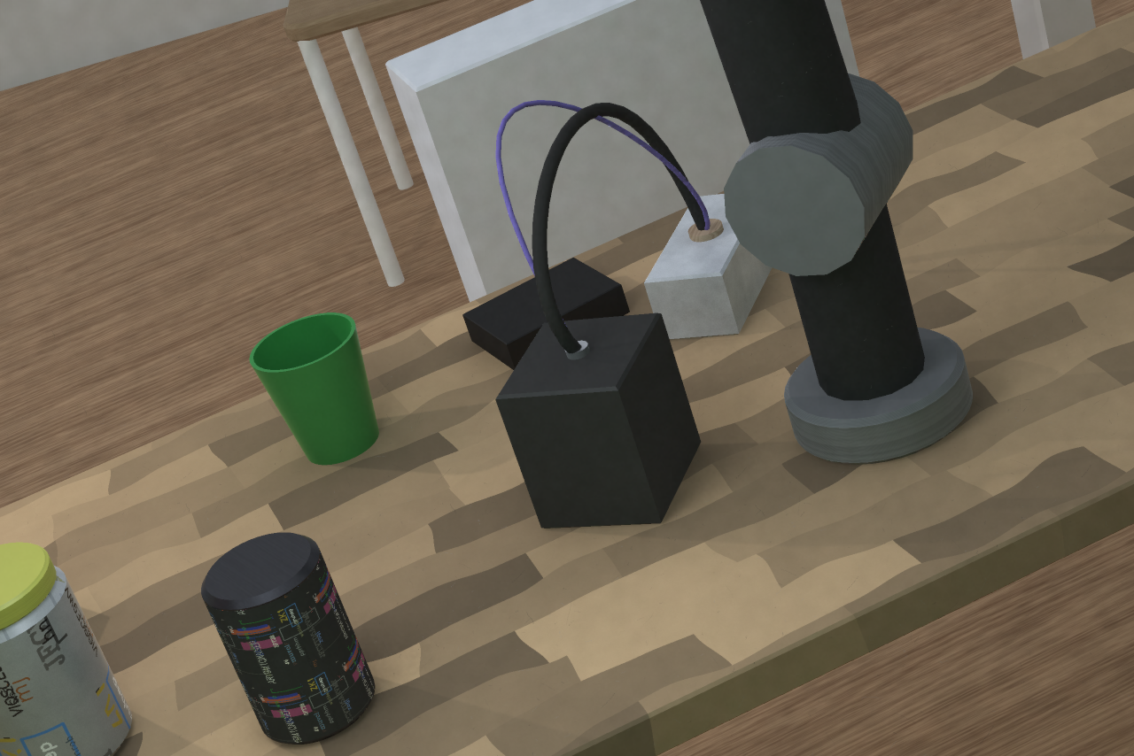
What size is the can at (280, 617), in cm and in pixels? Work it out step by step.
True size ≈ 12.7 cm
Edge pixels: (246, 541), (333, 734)
Apparent size = √((333 - 246)² + (734 - 541)²) = 212 px
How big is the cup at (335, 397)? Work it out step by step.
True size ≈ 11.1 cm
Edge pixels: (290, 322), (366, 449)
Apparent size = √((366 - 290)² + (449 - 322)²) = 148 px
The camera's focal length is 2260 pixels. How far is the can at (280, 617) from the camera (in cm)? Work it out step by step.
Depth = focal length · true size / apparent size = 2260 · 12.7 / 212 = 135.4 cm
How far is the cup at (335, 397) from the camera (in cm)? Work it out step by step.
Depth = focal length · true size / apparent size = 2260 · 11.1 / 148 = 169.5 cm
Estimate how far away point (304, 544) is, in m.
1.34
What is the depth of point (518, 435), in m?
1.45
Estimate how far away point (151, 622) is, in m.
1.53
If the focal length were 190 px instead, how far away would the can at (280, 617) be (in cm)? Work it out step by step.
Depth = focal length · true size / apparent size = 190 · 12.7 / 212 = 11.4 cm
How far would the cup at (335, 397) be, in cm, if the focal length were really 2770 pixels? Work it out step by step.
Depth = focal length · true size / apparent size = 2770 · 11.1 / 148 = 207.8 cm
